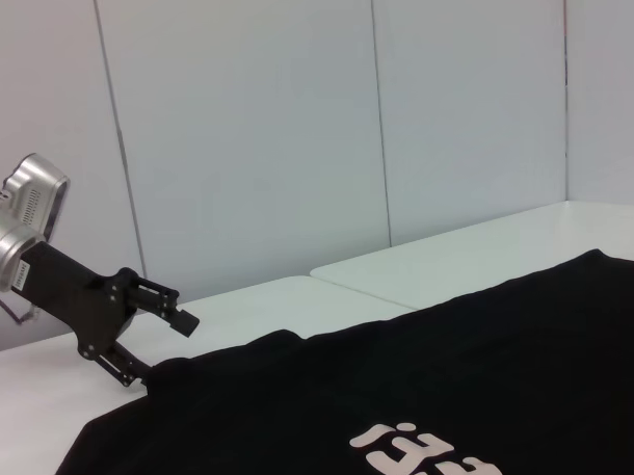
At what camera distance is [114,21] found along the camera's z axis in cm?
79.2

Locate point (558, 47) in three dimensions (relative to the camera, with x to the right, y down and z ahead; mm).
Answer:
(418, -329, 1098)

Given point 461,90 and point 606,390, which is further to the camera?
point 461,90

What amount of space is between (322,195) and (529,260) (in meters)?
0.312

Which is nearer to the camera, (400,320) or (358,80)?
(400,320)

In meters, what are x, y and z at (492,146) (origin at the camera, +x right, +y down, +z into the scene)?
(0.299, -0.156, 1.077)

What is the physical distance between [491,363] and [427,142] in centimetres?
55.2

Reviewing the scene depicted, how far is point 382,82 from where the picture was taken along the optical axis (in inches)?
38.10

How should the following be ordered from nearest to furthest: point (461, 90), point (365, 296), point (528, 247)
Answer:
point (365, 296)
point (528, 247)
point (461, 90)

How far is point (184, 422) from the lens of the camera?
1.577ft

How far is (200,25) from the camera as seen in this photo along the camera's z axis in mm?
836

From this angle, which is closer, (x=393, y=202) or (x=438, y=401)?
(x=438, y=401)

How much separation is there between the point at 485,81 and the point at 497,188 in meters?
0.183

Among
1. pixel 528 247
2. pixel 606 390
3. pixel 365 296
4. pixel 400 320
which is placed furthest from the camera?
pixel 528 247

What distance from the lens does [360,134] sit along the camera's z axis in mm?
965

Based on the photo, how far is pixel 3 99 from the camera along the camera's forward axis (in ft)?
2.454

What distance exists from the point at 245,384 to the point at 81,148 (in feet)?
1.378

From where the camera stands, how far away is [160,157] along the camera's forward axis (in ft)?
2.745

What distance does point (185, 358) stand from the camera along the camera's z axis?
59.2 centimetres

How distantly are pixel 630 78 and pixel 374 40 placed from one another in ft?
1.384

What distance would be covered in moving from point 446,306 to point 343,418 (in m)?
0.261

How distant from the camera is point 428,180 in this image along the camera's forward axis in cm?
103.4

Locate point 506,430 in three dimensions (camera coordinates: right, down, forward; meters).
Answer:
(0.128, 0.131, 0.427)
